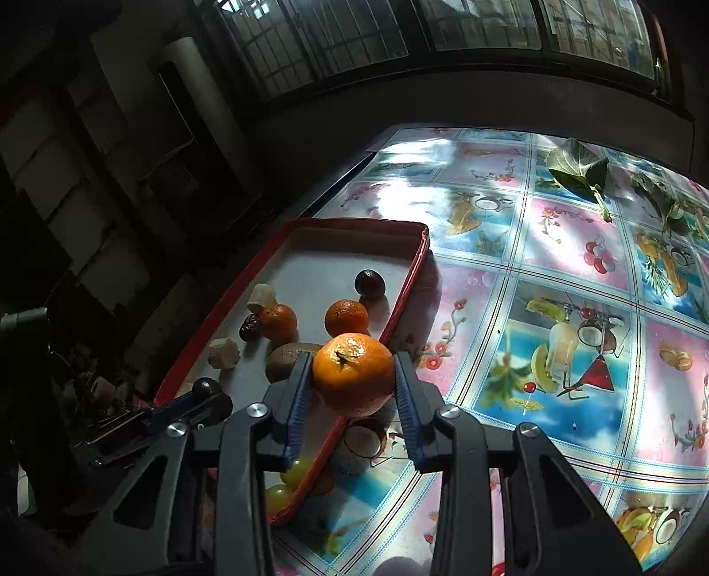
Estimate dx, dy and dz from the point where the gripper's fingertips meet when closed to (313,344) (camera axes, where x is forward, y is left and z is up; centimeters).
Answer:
(6.8, 2.9, -0.2)

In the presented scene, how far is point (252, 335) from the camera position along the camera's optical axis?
26.0 centimetres

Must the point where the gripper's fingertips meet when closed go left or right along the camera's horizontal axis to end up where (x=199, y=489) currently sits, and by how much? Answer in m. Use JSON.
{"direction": "left", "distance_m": 0.046}

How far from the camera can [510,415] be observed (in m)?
0.147

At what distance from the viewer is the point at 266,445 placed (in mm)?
67

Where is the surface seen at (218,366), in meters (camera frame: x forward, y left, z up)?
(0.239, 0.130, -0.073)

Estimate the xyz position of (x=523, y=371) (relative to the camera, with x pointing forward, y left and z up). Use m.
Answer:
(0.162, -0.124, -0.057)

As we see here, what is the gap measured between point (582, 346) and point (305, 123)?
1719mm

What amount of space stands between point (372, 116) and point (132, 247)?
5.630 ft

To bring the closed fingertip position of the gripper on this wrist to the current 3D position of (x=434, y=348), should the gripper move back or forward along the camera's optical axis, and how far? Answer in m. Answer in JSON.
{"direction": "forward", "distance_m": 0.073}

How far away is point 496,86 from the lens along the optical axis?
77.2cm

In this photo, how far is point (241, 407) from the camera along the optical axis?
8.58 inches

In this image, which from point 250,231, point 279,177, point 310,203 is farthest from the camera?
point 279,177

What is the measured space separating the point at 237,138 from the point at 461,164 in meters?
1.716

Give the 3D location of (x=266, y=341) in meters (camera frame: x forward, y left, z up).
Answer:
(0.261, 0.084, -0.049)

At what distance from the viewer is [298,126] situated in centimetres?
145.3

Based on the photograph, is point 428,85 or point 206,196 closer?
point 428,85

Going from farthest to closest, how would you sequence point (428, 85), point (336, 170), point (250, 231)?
1. point (250, 231)
2. point (428, 85)
3. point (336, 170)

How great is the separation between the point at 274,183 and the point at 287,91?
2.371 feet

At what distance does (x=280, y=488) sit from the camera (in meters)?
0.145

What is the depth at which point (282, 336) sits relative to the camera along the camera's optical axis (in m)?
0.243

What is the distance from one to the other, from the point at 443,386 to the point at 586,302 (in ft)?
0.485

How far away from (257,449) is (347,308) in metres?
0.156

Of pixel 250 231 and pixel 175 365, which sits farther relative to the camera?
pixel 250 231

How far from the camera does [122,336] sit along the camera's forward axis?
1260 millimetres

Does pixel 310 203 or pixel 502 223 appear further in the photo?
pixel 310 203

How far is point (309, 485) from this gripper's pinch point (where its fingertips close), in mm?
93
